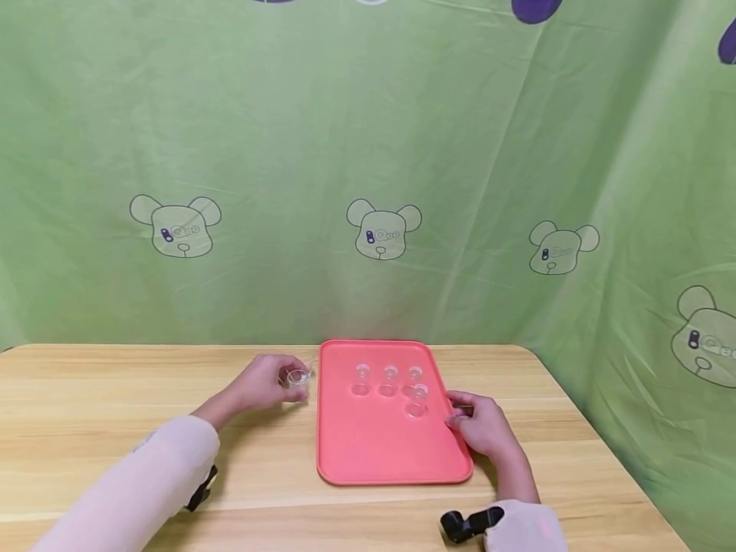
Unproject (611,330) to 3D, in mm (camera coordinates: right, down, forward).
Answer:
(391, 96, 608)

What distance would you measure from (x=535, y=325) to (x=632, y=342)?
23.1cm

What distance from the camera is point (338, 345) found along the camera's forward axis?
2.408ft

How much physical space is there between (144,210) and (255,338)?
323mm

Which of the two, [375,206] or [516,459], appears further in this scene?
[375,206]

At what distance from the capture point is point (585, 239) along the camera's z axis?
0.661m

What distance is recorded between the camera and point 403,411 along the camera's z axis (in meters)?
0.610

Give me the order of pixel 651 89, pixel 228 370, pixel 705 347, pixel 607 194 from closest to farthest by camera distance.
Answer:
pixel 705 347 < pixel 651 89 < pixel 607 194 < pixel 228 370

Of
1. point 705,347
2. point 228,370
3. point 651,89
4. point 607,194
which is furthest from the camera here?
point 228,370

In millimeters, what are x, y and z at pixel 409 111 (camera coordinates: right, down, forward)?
(57, -252, 510)

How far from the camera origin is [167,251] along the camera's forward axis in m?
0.573

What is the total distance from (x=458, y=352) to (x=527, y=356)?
0.487ft

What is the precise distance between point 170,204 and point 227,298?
205mm

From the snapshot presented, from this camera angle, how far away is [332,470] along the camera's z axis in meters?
0.504

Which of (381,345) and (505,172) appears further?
(381,345)

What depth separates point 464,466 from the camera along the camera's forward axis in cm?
53.1

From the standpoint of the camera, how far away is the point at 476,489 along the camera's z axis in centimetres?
50.8

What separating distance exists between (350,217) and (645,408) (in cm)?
53.3

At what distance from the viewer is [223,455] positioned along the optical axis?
50.6 cm

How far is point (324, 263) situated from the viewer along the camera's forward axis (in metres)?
0.637

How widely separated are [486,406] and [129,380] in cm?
56.2

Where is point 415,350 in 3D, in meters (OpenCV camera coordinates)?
(0.094, 0.164, 0.736)
